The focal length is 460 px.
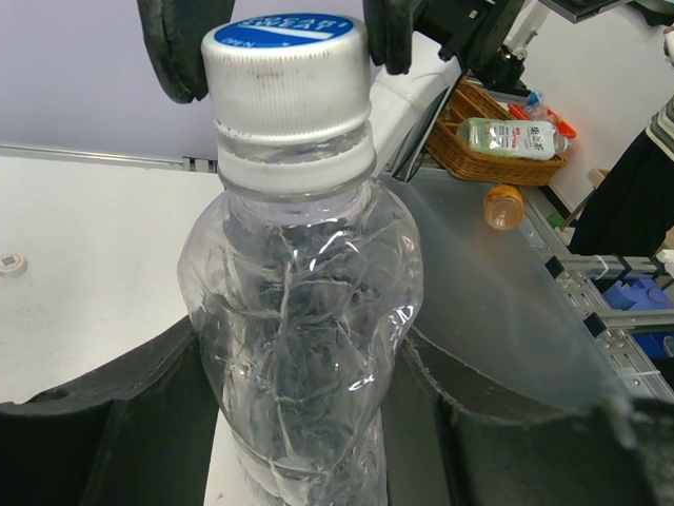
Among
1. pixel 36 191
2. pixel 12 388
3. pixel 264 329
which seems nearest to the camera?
pixel 264 329

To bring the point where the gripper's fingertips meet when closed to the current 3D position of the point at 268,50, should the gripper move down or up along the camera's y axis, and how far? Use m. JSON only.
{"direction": "up", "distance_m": 0.050}

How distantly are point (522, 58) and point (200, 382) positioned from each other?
1.442 metres

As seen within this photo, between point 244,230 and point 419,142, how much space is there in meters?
0.761

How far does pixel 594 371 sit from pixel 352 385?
27.27 inches

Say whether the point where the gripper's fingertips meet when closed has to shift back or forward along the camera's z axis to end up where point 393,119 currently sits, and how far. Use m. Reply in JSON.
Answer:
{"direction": "forward", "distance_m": 0.308}

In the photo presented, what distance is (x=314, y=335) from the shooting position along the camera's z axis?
0.095 metres

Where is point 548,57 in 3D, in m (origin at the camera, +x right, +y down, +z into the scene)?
(1.158, -1.073, 2.553)

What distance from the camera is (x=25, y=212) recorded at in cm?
54.6

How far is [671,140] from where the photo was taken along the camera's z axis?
1761 mm

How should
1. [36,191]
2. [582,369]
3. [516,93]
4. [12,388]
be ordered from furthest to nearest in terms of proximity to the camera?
[516,93] → [582,369] → [36,191] → [12,388]

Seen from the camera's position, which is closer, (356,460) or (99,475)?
(99,475)

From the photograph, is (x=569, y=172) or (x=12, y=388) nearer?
(x=12, y=388)

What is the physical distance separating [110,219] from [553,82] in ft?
8.528

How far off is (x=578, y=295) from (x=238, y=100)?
0.817 meters

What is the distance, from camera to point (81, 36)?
0.585 meters

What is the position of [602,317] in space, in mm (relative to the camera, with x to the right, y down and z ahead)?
(414, 102, 724)

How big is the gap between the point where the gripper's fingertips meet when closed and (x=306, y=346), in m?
0.054

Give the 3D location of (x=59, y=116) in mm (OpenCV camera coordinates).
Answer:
(-410, -201, 651)

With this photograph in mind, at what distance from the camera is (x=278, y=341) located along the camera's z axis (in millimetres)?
95

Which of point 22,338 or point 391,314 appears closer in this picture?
point 391,314

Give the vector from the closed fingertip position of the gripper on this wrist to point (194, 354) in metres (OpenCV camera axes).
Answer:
(-0.021, 0.005, -0.044)

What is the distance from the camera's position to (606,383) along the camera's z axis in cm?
66.0

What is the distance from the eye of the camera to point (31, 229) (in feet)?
1.749

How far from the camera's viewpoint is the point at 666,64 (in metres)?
2.047

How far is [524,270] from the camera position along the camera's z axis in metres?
0.784

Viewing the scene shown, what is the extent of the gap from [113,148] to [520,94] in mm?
1157
